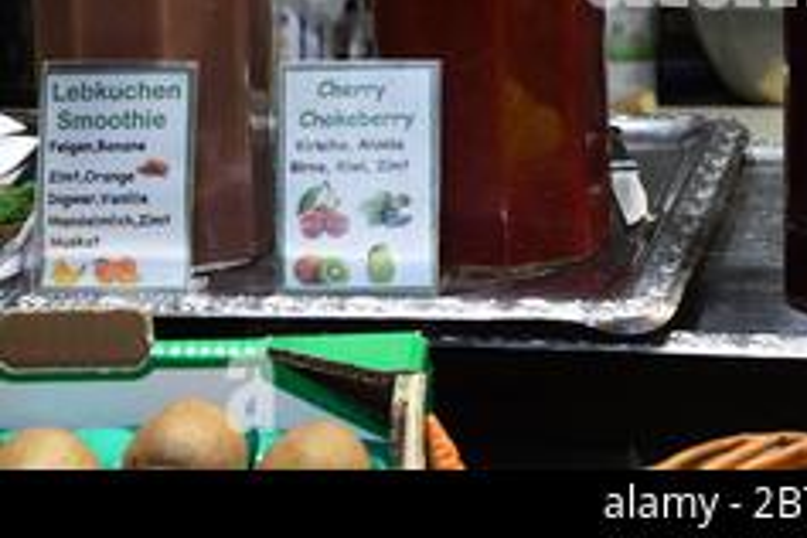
the label card with text at (359,175) camera distance: 1.36 m
the spot at pixel (178,318) z-depth: 1.33 m
depth of the spot at pixel (376,206): 1.36 m
estimated depth of the spot at pixel (192,270): 1.39 m
the spot at pixel (148,195) depth (from camera): 1.36 m
